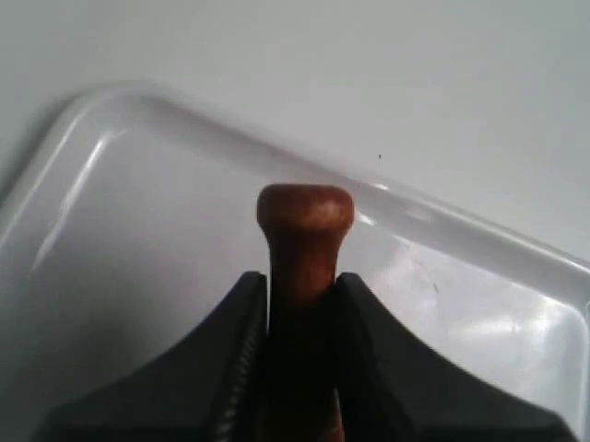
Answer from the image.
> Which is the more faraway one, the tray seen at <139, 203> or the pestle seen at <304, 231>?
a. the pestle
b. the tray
b
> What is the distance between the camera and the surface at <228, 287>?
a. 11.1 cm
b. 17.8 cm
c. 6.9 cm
b
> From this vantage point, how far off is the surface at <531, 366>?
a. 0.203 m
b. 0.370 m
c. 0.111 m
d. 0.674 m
a
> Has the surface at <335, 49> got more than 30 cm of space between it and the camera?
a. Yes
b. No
b
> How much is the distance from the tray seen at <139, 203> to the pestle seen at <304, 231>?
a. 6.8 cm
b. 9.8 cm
b
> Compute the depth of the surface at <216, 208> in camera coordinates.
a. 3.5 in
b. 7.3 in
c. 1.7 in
b
